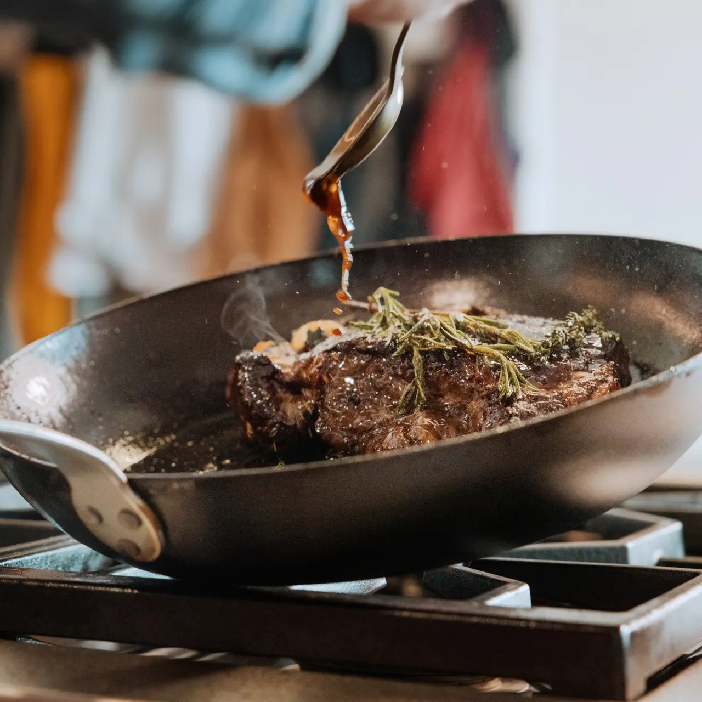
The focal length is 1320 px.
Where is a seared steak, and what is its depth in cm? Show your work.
Position in the image: (376, 385)
Opposite edges: (233, 405), (629, 374)
Apparent span = √((629 − 233)² + (405 − 374)²) = 397 px
Real span ≈ 15.7 cm
Depth = focal length × real span / apparent span = 1320 × 15.7 / 397 = 52.2 cm
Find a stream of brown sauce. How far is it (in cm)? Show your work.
Position in the image: (336, 225)
Opposite edges: (326, 179), (350, 298)
Apparent span = √((350 − 326)² + (298 − 179)²) = 121 px
Real span ≈ 5.0 cm
Depth = focal length × real span / apparent span = 1320 × 5.0 / 121 = 54.5 cm
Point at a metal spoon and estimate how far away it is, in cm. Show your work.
Position in the image: (366, 124)
Opposite edges: (308, 193), (411, 23)
Apparent span = √((411 − 308)² + (193 − 23)²) = 199 px
Real span ≈ 7.9 cm
Depth = focal length × real span / apparent span = 1320 × 7.9 / 199 = 52.4 cm
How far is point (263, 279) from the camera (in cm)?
60.0
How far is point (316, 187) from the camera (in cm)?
53.6
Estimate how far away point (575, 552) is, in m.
0.508
